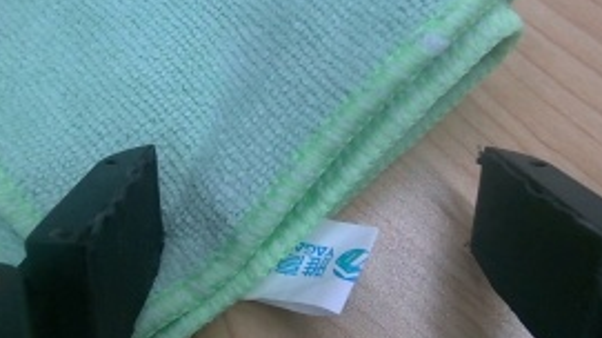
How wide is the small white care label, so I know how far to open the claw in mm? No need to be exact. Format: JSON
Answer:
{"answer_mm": 16}
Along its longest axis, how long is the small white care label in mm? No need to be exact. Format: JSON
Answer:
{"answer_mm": 26}
